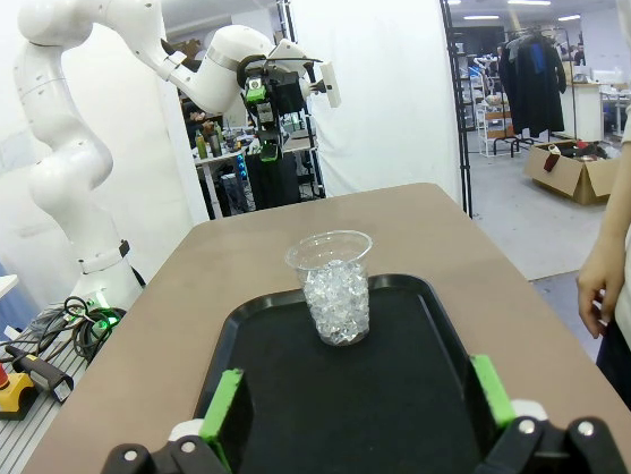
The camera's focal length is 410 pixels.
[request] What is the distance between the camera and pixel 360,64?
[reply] ~89.3 in
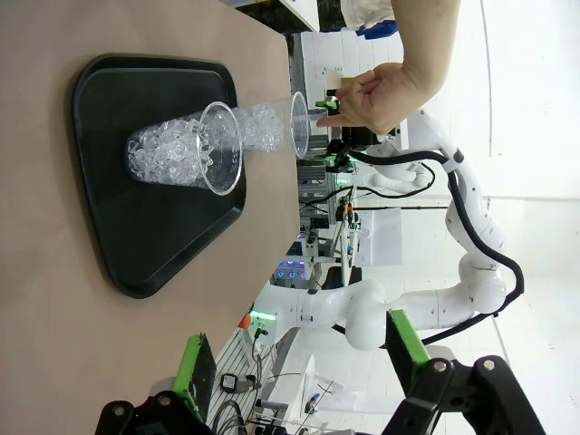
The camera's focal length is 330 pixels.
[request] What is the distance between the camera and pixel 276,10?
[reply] ~73.7 in
